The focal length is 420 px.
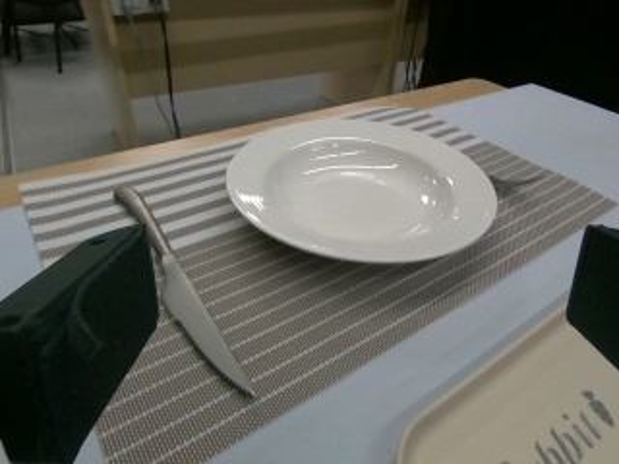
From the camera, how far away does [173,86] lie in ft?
4.81

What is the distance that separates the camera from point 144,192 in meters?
0.37

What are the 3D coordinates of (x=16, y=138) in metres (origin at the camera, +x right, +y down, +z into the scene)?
(-1.330, -0.426, 1.916)

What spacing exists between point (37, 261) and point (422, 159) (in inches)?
12.56

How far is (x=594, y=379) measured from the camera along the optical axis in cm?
23.4

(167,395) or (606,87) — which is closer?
(167,395)

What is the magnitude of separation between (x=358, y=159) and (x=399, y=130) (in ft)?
0.17

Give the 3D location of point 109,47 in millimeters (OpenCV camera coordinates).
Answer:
(-644, -595, 1356)

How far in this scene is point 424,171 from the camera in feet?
1.24

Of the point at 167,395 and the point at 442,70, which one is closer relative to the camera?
the point at 167,395

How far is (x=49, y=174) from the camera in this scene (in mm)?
426

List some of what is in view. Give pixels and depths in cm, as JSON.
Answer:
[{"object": "striped placemat", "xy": [314, 312], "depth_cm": 26.9}, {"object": "beige tray", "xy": [529, 414], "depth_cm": 21.5}, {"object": "white deep plate", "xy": [362, 188], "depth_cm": 37.7}, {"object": "steel knife", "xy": [182, 294], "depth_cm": 27.2}]

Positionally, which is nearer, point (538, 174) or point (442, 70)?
point (538, 174)

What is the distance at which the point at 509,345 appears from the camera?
0.24 meters

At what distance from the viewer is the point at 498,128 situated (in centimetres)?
51.6

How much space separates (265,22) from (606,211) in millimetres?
1446

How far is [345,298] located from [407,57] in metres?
1.92

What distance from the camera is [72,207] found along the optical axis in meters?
0.35
